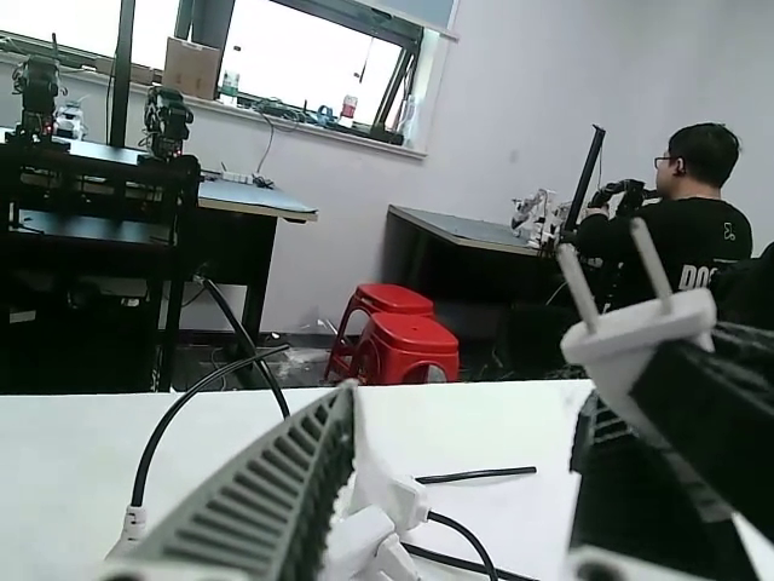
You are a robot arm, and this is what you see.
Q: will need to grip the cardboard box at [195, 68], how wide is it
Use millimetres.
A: 113 mm
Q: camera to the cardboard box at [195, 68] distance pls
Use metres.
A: 1.254 m
